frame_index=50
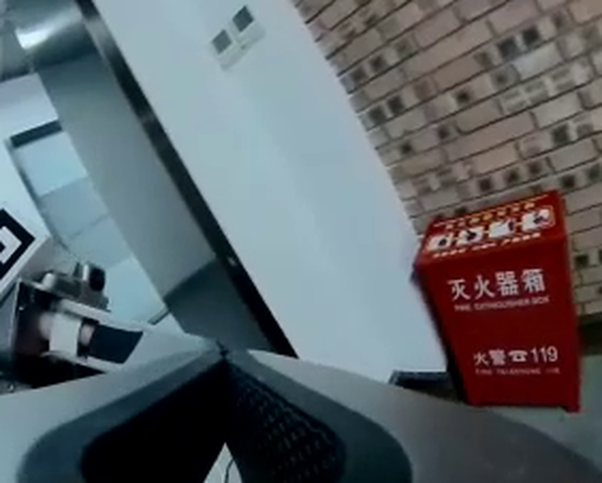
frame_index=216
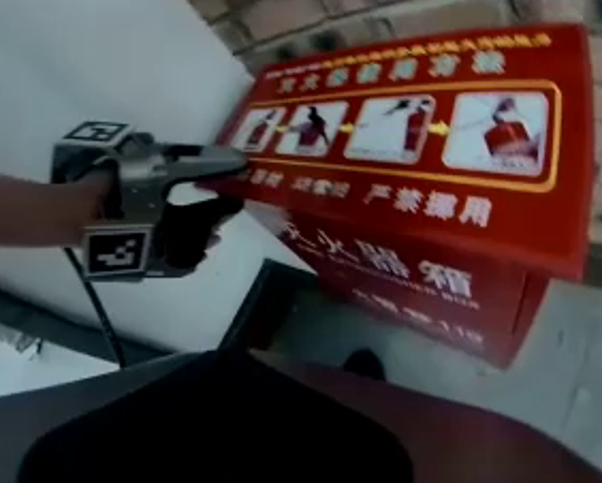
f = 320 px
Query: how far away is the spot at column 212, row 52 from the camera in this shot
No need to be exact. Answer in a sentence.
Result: Seen from the camera, the spot at column 212, row 52 lies at a depth of 404 mm.
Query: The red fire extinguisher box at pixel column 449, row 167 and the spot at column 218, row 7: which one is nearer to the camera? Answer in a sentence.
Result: Of the red fire extinguisher box at pixel column 449, row 167 and the spot at column 218, row 7, the one in front from the camera's view is the red fire extinguisher box at pixel column 449, row 167.
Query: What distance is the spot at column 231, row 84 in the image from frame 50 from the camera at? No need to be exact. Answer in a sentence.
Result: The photo places the spot at column 231, row 84 in the image from frame 50 at a depth of 790 mm.
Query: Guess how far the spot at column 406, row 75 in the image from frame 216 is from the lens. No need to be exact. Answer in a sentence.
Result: Relative to the camera, the spot at column 406, row 75 in the image from frame 216 sits at a depth of 257 mm.
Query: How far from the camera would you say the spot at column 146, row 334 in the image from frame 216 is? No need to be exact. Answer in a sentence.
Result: The camera sees the spot at column 146, row 334 in the image from frame 216 at a depth of 633 mm.
